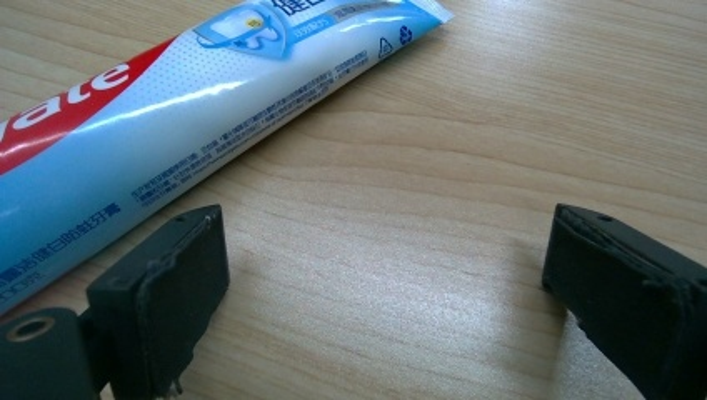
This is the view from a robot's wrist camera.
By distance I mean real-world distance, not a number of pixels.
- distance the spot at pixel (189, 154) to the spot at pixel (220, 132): 0.4 inches
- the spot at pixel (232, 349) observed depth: 3.7 inches
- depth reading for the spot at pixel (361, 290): 4.0 inches
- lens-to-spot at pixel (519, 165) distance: 4.7 inches
